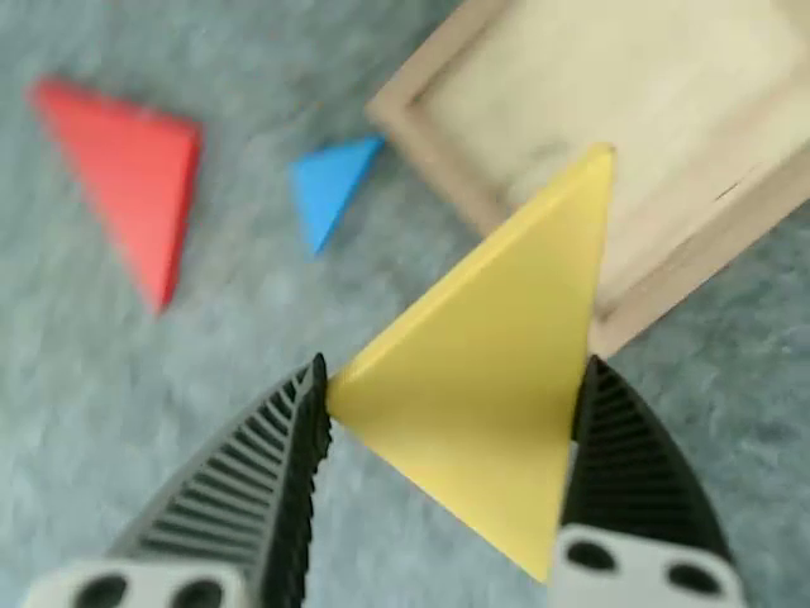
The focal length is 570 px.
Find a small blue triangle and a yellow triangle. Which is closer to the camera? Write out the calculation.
Small blue triangle: pixel (327, 176), depth: about 18.8 cm
Yellow triangle: pixel (460, 393), depth: about 10.8 cm
Comparison: 10.8 < 18.8
Closer: yellow triangle
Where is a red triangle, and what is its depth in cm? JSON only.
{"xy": [133, 155], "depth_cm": 19.9}
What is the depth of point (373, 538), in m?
0.228
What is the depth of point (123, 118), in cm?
19.6
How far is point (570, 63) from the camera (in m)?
0.170
